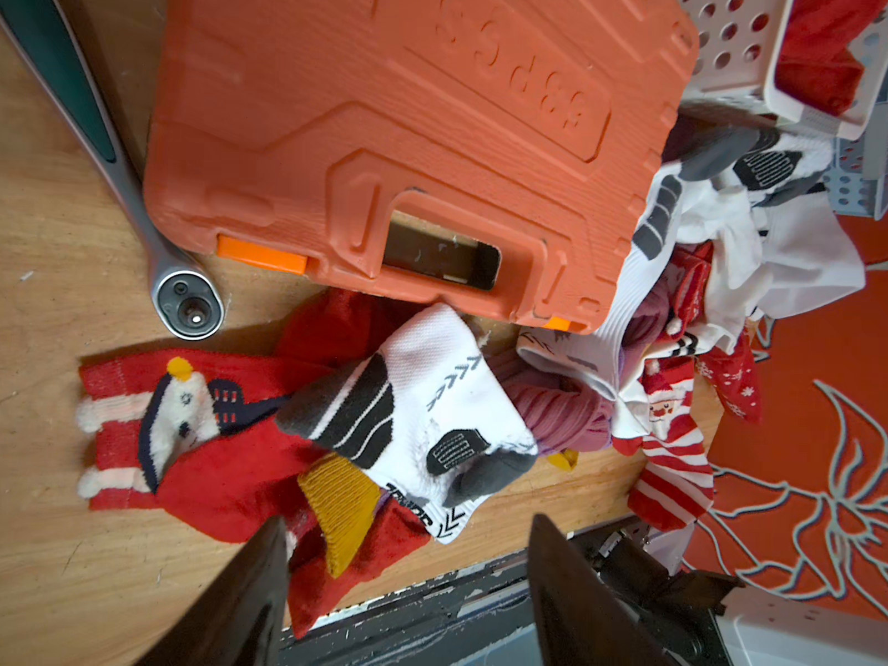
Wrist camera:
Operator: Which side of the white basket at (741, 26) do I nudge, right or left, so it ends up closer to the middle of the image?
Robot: right
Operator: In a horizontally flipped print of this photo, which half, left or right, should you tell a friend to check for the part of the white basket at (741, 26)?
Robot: left
